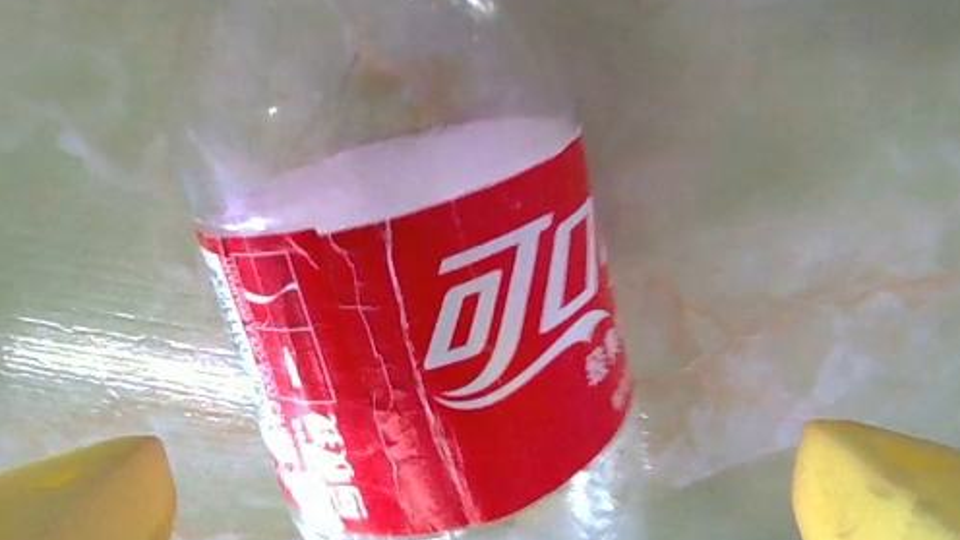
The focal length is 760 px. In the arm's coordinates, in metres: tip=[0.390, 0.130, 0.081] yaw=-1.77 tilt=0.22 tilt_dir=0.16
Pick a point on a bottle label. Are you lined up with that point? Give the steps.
Bottle label: at (434, 357)
Spot straight below the gripper: (505, 267)
Offset right in the picture ≈ -0.008 m
Offset up in the picture ≈ 0.004 m
Picture right, in the arm's axes = (cos(yaw), sin(yaw)) = (cos(-1.77), sin(-1.77)) = (-0.198, -0.980)
Picture up, in the arm's axes = (-sin(yaw), cos(yaw)) = (0.980, -0.198)
Move = offset right · picture right + offset up · picture up = -0.008 · (-0.198, -0.980) + 0.004 · (0.980, -0.198) = (0.006, 0.007) m
Target = tip + move = (0.390, 0.130) + (0.006, 0.007) = (0.396, 0.137) m
Distance to move = √(0.006² + 0.007²) = 0.009 m
Lined up (within 0.02 m)? 0.009 < 0.02, so yes
